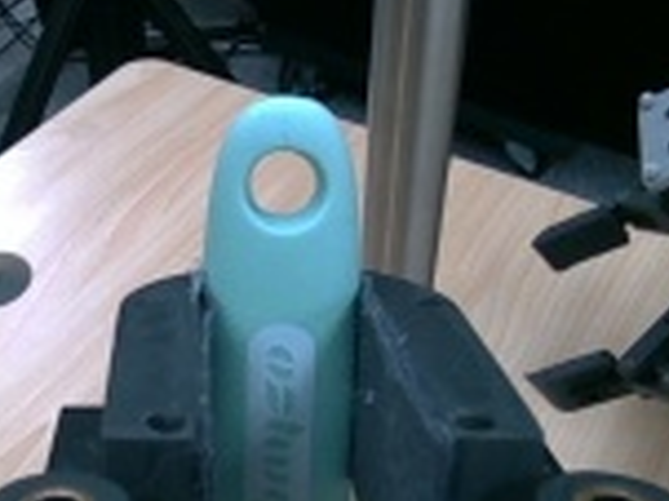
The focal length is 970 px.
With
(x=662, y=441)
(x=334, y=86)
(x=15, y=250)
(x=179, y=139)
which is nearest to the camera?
(x=662, y=441)

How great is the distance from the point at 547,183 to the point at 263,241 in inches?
62.16

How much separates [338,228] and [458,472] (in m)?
0.03

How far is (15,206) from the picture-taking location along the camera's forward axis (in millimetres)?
598

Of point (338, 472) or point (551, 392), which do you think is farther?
point (551, 392)

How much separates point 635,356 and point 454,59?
23.6 cm

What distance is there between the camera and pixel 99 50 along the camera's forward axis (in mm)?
1670

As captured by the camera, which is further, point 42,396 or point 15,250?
point 15,250

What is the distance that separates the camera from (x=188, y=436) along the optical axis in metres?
0.08

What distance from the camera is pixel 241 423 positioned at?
0.11m

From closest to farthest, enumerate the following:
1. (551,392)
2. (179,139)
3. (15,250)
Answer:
(551,392)
(15,250)
(179,139)

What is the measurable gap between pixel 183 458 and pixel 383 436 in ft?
0.08

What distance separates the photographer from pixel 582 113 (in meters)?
1.52

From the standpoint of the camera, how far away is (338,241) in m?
0.10

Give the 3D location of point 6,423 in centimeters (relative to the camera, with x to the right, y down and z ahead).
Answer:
(-16.8, 8.8, 47.1)

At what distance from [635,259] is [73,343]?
32.0 centimetres

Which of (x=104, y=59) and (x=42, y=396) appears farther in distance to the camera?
(x=104, y=59)

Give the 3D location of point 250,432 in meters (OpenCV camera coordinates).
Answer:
(-0.010, 0.021, 0.110)

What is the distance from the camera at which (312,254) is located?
0.10 meters

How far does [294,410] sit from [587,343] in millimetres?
442

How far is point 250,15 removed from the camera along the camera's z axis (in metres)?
1.88

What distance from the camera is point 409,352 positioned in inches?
3.63

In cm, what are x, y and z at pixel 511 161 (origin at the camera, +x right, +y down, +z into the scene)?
(28.8, -14.6, 169.0)
